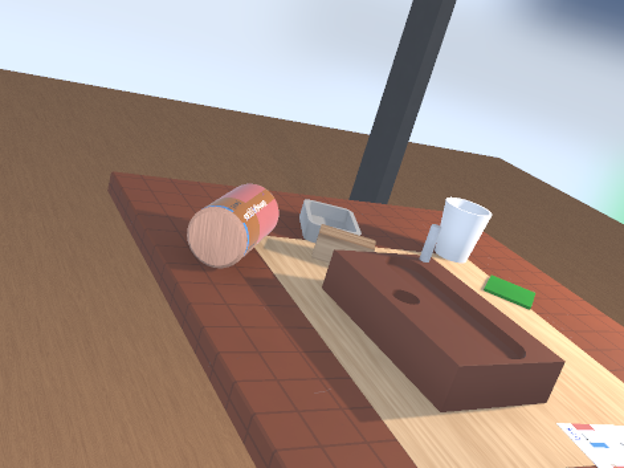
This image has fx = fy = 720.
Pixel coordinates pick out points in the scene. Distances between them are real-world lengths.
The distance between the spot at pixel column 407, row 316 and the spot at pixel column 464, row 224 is 0.337 metres.
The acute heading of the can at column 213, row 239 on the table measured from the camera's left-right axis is 75 deg.
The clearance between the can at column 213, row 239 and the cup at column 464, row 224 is 0.262 metres.
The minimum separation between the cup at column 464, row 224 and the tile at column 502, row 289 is 0.042 metres.
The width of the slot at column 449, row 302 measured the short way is 0.051 metres.
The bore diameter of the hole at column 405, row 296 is 0.029 metres.
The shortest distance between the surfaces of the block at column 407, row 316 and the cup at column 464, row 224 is 0.148 metres.
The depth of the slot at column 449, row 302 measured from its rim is 0.010 metres.
